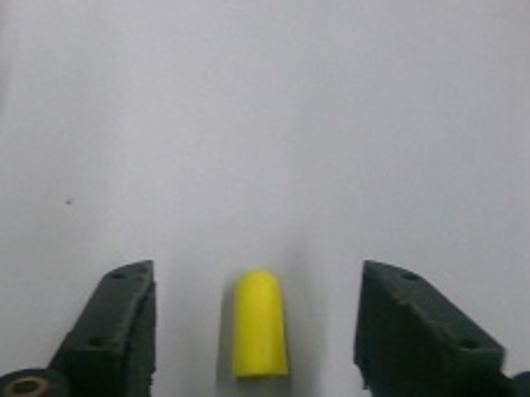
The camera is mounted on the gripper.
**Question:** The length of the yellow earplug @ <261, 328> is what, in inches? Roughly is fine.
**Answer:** 1 inch

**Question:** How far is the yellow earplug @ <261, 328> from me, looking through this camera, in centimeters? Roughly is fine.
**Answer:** 11 centimeters

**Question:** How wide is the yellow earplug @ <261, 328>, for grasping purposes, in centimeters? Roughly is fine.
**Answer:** 1 centimeter

